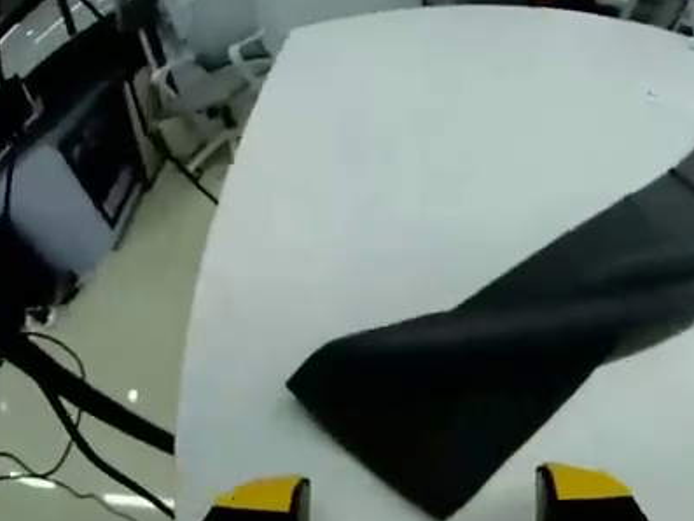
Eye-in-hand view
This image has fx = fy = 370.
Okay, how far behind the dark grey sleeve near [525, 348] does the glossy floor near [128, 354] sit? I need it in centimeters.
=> My estimate is 109.1 centimetres.
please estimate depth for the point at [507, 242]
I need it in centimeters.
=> Somewhere near 19.8 centimetres.
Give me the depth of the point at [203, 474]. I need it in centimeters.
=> Close to 14.6 centimetres.
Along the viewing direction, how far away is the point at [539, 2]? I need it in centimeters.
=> It's about 105.0 centimetres away.
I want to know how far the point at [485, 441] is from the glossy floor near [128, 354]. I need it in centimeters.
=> They're about 145.8 centimetres apart.
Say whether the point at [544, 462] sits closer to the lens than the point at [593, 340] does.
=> yes
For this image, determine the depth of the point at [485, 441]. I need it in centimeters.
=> Around 12.8 centimetres.
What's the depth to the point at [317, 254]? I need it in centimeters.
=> Maybe 22.2 centimetres.
